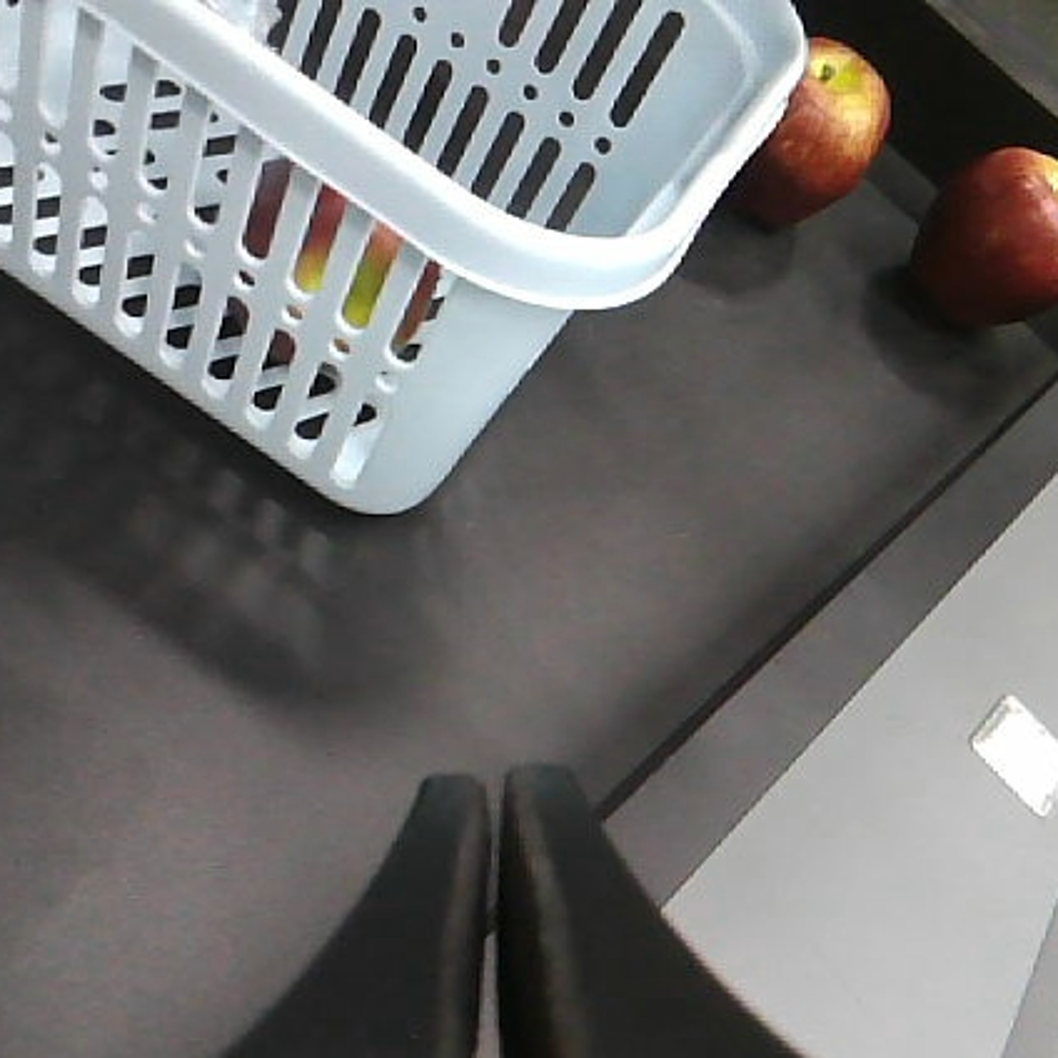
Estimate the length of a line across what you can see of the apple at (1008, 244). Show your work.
Physical span ≈ 7.5 cm
Endpoints: (955, 178), (1055, 303)
Span in pixels = √((1055 − 955)² + (303 − 178)²) = 160 px
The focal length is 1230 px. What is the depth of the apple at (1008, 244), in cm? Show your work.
Depth = focal length × physical span ÷ span in pixels = 1230 × 7.5 ÷ 160 = 57.7 cm
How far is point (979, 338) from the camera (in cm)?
61.7
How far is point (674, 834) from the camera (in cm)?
31.0
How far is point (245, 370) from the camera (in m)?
0.371
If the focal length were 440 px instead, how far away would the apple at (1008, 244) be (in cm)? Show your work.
Depth = focal length × physical span ÷ span in pixels = 440 × 7.5 ÷ 160 = 20.6 cm
